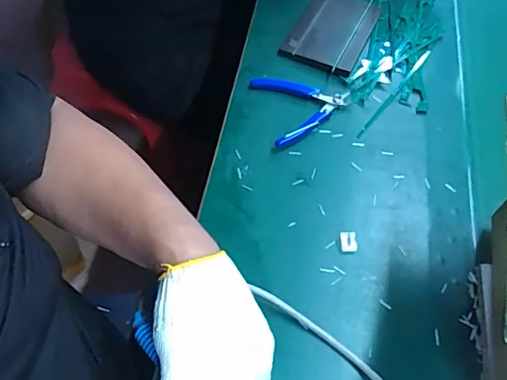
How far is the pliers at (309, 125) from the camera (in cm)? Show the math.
Edges: (248, 84), (345, 106)
Real size across the view ≈ 12.2 cm
Size in pixels = √((345 - 248)² + (106 - 84)²) = 99 px
Focal length ≈ 480 px
Depth = focal length · real size / size in pixels = 480 · 12.2 / 99 = 59.2 cm
